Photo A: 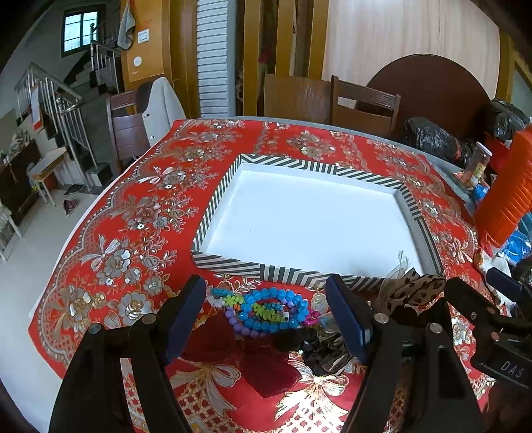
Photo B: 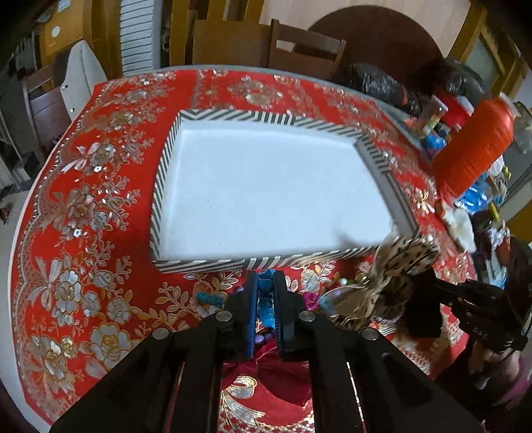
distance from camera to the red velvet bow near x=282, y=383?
around 0.121 meters
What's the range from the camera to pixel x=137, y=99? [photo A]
around 0.737 meters
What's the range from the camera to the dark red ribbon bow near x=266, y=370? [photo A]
around 0.137 meters
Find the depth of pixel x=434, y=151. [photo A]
around 0.662 meters
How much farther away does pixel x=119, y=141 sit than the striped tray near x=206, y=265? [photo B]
around 0.084 meters
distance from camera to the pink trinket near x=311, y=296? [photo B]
around 0.183 meters
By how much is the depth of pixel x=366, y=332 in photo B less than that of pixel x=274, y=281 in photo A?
0.163 meters
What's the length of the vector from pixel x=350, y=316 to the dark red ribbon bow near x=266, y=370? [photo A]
around 0.108 meters
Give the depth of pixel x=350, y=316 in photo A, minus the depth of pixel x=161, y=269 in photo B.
-0.087 meters
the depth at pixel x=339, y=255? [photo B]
around 0.197 meters
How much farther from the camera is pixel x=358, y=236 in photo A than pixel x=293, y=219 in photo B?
0.045 meters
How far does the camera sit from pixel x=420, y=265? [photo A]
around 0.246 meters
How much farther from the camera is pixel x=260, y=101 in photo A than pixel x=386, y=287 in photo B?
0.851 meters
